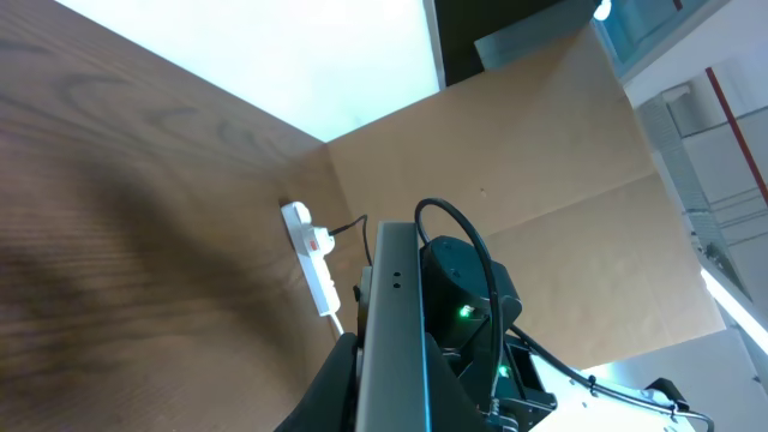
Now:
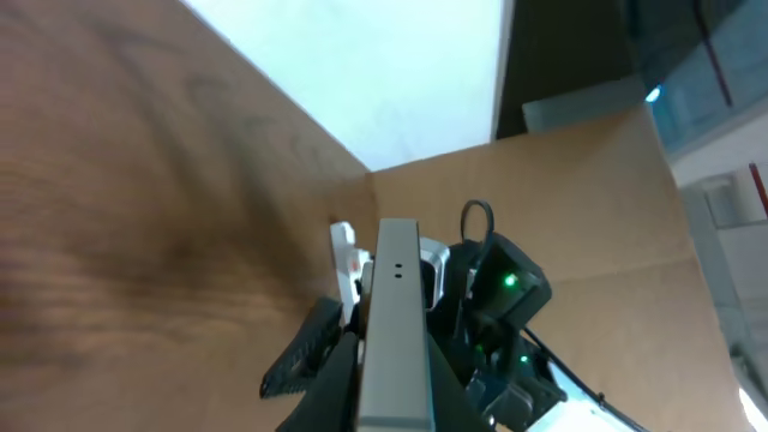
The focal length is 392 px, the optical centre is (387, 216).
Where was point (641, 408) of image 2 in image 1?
[621, 326]
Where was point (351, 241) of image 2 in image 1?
[306, 221]
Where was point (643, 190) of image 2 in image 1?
[599, 114]
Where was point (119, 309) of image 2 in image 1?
[10, 356]
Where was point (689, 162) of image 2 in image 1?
[642, 77]
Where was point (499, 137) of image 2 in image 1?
[450, 83]
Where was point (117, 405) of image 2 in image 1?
out of view
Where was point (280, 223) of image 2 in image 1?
[218, 218]
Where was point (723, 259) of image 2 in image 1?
[690, 167]
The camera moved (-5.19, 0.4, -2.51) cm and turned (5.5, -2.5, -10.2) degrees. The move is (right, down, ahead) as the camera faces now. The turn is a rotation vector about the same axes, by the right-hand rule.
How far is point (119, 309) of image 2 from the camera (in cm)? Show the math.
Same point in image 1: (10, 356)
Lens distortion: small
Without the rotation = (10, 356) rotated by (-5.5, 2.5, 10.2) degrees = (9, 325)
Shift in x = 9 - 119 = -110 px
Pixels from centre = 9 - 387 = -378 px
Depth = (focal length × move right - pixels from centre × move ahead) / shift = (392 × (-5.19) - (-378) × (-2.51)) / (-110) = (-2034.48 - 948.78) / (-110) = -2983.26 / (-110) = 27.1 cm
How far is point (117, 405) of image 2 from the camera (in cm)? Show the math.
Same point in image 1: out of view, so can't triangulate
Depth by eye ≈ 25.5 cm
